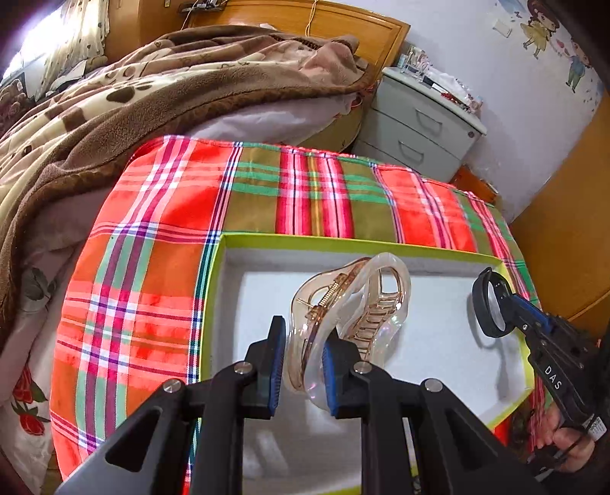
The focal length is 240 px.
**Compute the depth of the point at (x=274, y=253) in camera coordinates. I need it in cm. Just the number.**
15.2

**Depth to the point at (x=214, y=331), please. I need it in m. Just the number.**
0.119

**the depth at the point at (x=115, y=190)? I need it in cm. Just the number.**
17.2

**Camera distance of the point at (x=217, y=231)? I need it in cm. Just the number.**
17.2

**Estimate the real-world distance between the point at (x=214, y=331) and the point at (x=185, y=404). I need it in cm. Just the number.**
6.0

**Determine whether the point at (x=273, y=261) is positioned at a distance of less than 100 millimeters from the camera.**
No.

